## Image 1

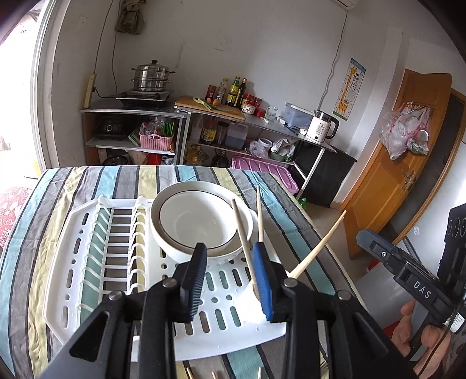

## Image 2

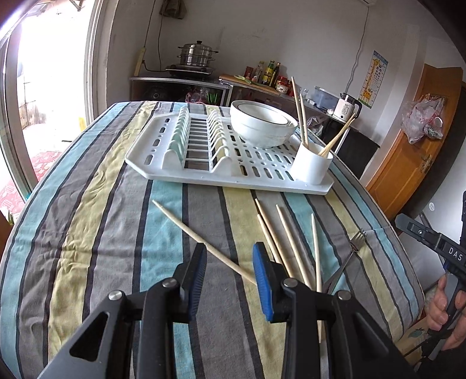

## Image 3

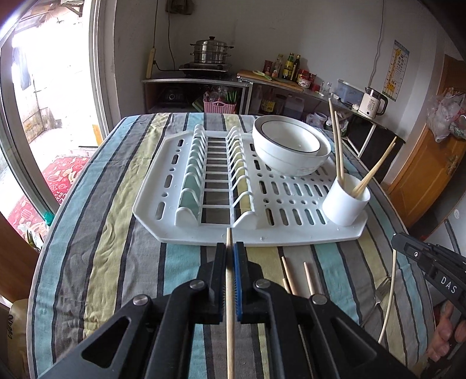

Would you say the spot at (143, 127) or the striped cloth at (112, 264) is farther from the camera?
Comparing the spot at (143, 127) with the striped cloth at (112, 264), the object at greater depth is the spot at (143, 127).
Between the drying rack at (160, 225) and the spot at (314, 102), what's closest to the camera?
In this photo, of the drying rack at (160, 225) and the spot at (314, 102), the one closer to the camera is the drying rack at (160, 225).
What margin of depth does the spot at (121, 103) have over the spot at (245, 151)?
The difference in camera distance, the spot at (121, 103) minus the spot at (245, 151), is 507mm.
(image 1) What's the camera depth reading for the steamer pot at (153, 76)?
From where the picture was taken, the steamer pot at (153, 76) is about 925mm away.
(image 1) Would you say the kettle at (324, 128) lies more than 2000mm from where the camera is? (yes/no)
no
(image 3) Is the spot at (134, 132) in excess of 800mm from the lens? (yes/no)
no
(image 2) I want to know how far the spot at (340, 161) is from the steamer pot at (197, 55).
The steamer pot at (197, 55) lies at a distance from the spot at (340, 161) of about 1204mm.
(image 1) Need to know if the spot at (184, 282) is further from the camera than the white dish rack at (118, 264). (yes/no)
no
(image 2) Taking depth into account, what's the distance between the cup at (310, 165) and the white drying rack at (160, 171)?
Measured point to point, the cup at (310, 165) and the white drying rack at (160, 171) are 248mm apart.
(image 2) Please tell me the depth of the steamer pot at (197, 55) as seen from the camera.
The range from the camera to the steamer pot at (197, 55) is 1061mm.
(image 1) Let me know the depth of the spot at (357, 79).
The camera sees the spot at (357, 79) at a depth of 1304mm.
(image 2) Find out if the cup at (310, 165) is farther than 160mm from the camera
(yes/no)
yes
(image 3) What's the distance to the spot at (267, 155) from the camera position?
The camera sees the spot at (267, 155) at a depth of 300mm.
